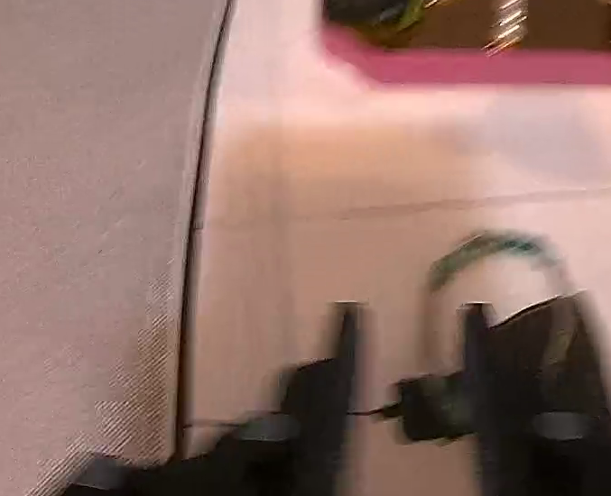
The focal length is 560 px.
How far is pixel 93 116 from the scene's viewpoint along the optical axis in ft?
0.708

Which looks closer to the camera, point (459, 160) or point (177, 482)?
point (177, 482)

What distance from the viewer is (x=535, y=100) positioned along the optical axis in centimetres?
20.1

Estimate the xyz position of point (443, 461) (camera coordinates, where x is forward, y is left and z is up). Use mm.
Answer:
(135, -34, -57)

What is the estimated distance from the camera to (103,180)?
0.646 ft

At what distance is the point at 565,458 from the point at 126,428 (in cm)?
11.8

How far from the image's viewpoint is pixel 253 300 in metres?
0.166

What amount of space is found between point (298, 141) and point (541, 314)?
104 millimetres

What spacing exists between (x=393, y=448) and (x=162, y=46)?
195 millimetres

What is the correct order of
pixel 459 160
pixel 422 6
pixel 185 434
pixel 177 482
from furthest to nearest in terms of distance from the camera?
pixel 422 6 → pixel 459 160 → pixel 185 434 → pixel 177 482

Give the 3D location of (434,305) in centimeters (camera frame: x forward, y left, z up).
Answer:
(16.0, -3.7, -1.7)

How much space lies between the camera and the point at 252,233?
0.179m

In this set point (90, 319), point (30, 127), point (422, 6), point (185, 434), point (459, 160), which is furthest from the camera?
point (422, 6)

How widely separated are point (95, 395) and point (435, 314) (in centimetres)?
10.3

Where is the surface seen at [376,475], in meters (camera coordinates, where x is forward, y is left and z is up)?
(0.135, -0.016, -0.059)

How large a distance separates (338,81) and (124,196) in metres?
0.095

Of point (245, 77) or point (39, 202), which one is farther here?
point (245, 77)

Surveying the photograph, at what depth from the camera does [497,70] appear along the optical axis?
200mm

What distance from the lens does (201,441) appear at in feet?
0.473

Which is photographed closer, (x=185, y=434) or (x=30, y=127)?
(x=185, y=434)

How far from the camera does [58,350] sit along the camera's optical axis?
161 millimetres

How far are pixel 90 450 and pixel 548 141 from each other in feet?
0.612

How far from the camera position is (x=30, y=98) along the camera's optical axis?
0.746 feet
